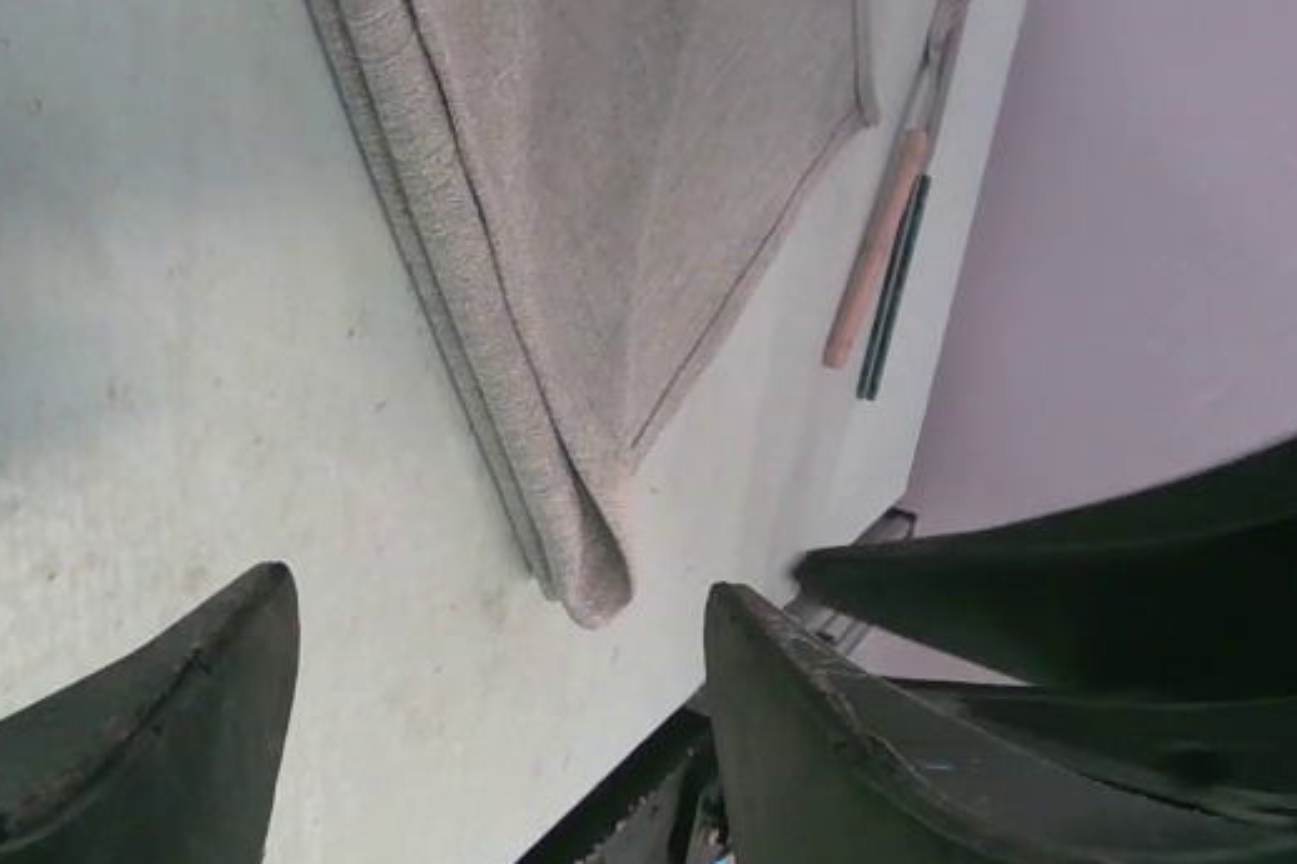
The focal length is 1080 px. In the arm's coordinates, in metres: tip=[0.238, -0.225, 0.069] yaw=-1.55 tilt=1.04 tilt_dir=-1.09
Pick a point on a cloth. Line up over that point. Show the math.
Cloth: pixel (589, 31)
Where the gripper would land: (183, 492)
Gap right in the image ≈ 0.128 m
Gap up in the image ≈ 0.062 m
Image right, in the arm's axes = (cos(yaw), sin(yaw)) = (cos(-1.55), sin(-1.55)) = (0.021, -1.000)
Image up, in the arm's axes = (-sin(yaw), cos(yaw)) = (1.000, 0.021)
Move = gap right · image right + gap up · image up = 0.128 · (0.021, -1.000) + 0.062 · (1.000, 0.021) = (0.065, -0.127) m
Target = tip + move = (0.238, -0.225) + (0.065, -0.127) = (0.303, -0.352) m
Length of the move = √(0.065² + (-0.127)²) = 0.143 m
Lined up to begin with (within 0.02 m)? 0.143 ≥ 0.02, so no
